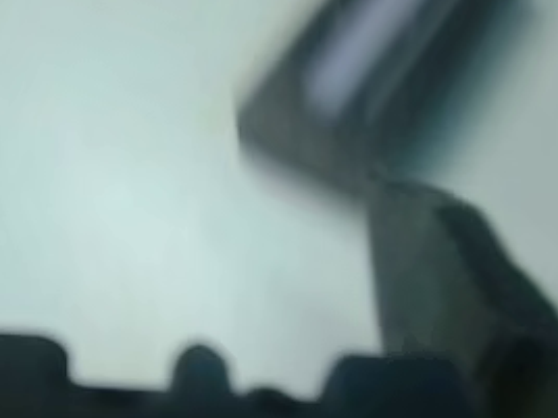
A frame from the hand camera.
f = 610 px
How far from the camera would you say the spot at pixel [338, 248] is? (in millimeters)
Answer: 205 millimeters
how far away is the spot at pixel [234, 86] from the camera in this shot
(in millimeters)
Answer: 236 millimeters
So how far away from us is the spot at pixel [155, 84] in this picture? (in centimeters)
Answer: 23.8 centimeters
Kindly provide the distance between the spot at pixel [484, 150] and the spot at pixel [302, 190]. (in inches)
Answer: 2.3 inches
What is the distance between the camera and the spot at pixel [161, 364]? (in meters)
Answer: 0.188 meters
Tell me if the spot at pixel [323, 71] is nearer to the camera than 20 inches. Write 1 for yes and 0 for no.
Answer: 1
